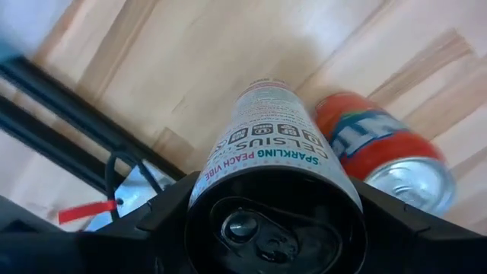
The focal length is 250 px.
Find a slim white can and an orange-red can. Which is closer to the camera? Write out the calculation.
Slim white can: pixel (275, 144), depth ≈ 7.6 cm
Orange-red can: pixel (380, 152), depth ≈ 13.8 cm
Comparison: 7.6 < 13.8
Closer to the camera: slim white can
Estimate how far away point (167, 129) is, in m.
0.262
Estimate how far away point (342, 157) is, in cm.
15.6
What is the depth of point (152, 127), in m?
0.262
